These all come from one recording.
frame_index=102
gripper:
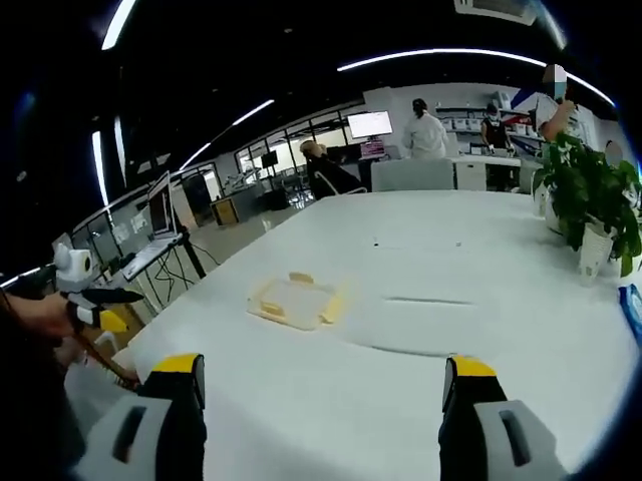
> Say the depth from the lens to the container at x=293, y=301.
40.0cm.
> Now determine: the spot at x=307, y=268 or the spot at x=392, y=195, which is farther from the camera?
The spot at x=392, y=195.
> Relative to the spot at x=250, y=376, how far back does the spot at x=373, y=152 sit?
240.5cm.
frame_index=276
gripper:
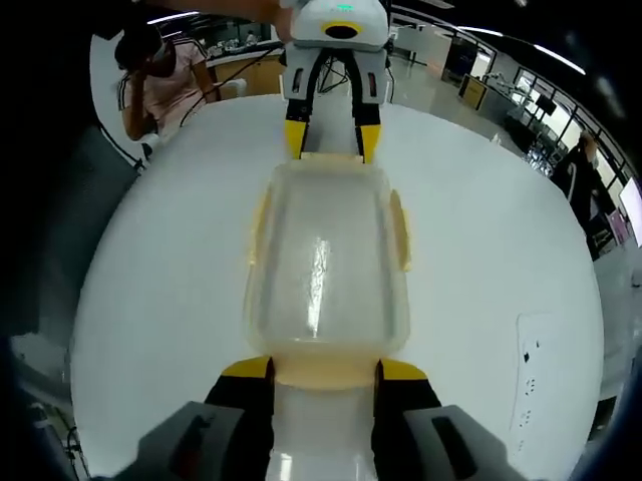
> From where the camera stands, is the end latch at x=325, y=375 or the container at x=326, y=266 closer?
The end latch.
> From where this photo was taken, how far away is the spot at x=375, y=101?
15.1cm.
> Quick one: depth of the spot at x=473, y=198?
23.4cm.
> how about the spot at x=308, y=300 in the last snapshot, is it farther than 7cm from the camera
Yes.
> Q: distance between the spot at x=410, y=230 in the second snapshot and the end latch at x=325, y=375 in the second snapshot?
15.8cm.
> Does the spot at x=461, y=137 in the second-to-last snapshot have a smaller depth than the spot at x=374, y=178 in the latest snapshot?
No.
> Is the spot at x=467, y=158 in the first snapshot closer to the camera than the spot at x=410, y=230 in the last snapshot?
No.
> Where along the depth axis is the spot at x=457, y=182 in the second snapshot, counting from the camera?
24.6cm.
